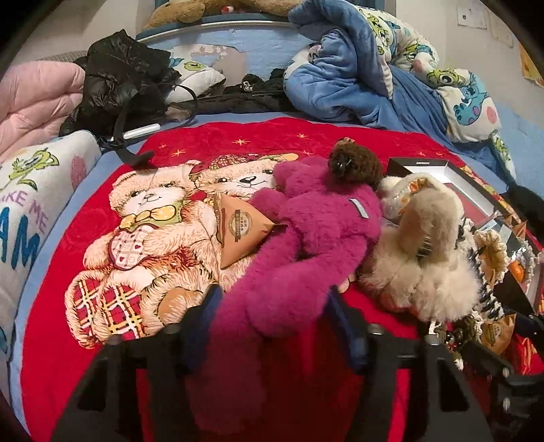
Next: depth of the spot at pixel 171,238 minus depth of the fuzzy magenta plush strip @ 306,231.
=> About 0.045 m
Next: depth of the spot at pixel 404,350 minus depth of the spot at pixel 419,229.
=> About -0.038 m
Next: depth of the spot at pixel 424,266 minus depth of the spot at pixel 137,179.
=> About -0.150 m
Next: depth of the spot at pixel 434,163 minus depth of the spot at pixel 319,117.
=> About -0.271 m
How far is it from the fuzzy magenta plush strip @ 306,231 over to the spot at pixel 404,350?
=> About 0.088 m
